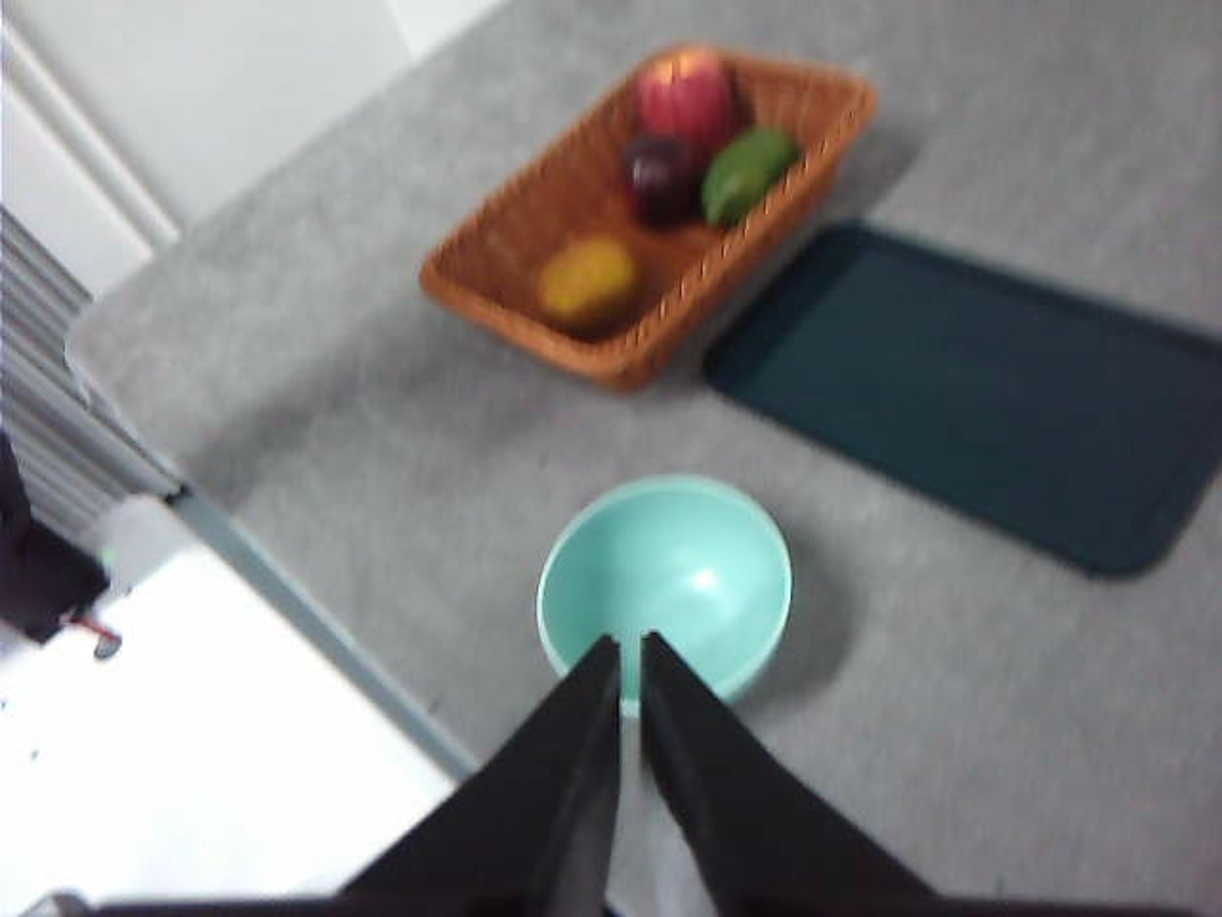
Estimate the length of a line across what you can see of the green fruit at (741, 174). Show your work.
Actual size ≈ 7.2 cm
Edge pixels: (703, 213), (784, 132)
Apparent size = √((784 − 703)² + (213 − 132)²) = 115 px
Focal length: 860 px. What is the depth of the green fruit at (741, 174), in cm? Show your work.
Distance = focal length × actual size / apparent size = 860 × 7.2 / 115 = 53.8 cm
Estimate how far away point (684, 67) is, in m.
0.594
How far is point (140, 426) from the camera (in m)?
0.633
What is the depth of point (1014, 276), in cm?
51.5
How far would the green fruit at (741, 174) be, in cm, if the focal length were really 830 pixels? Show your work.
Distance = focal length × actual size / apparent size = 830 × 7.2 / 115 = 52.0 cm
